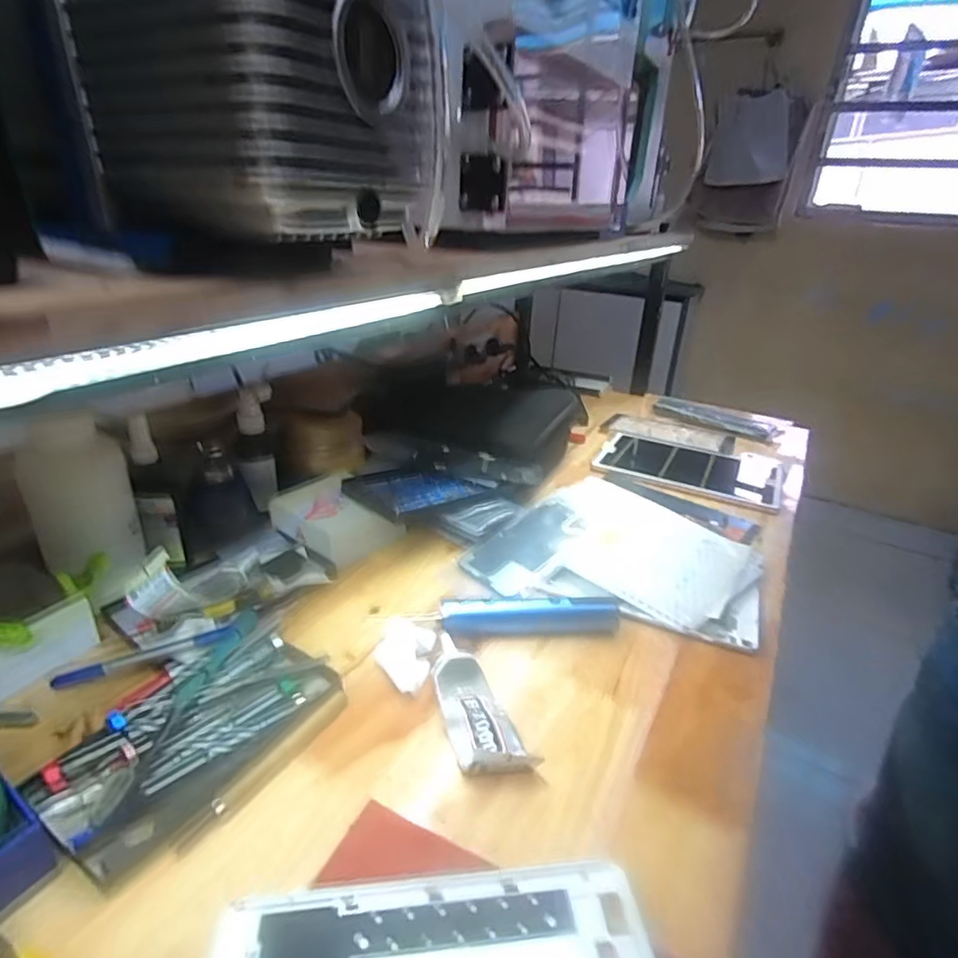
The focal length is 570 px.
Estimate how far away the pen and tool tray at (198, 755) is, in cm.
38.3
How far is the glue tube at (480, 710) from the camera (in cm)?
41.2
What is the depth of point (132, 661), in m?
0.425
